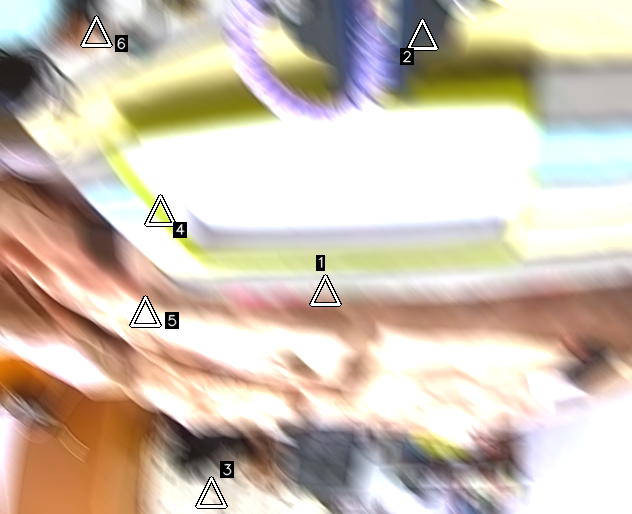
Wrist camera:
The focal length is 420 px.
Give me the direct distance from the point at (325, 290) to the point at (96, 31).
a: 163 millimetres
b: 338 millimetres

b

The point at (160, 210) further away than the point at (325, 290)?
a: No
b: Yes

a

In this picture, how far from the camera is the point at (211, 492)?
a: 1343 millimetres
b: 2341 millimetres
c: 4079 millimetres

b

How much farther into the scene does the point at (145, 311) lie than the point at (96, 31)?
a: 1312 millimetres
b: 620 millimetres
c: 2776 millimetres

b

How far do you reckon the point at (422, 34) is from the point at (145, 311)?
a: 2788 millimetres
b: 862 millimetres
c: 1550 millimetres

b

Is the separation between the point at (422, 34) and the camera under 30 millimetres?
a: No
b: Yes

a

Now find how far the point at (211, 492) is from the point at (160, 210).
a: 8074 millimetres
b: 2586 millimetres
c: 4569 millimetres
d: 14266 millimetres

b

